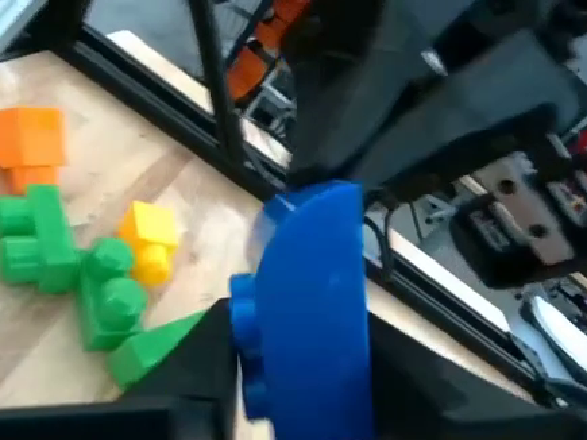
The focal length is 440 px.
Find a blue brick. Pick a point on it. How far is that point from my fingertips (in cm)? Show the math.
Where the fingertips would meet: pixel (297, 319), depth: about 10.9 cm
Blue brick: pixel (315, 317), depth: about 7.6 cm
Ahead = object depth - fingertip depth = 7.6 - 10.9 = -3.3 cm
Right of the fingertips: about 0.0 cm
Down from the fingertips: about -0.6 cm
Total distance = sqrt(ahead^2 + right^2 + down^2) = sqrt((-3.3)^2 + 0.0^2 + (-0.6)^2) = 3.4 cm
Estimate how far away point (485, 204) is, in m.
0.164
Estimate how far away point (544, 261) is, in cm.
15.6
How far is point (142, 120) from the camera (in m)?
0.458
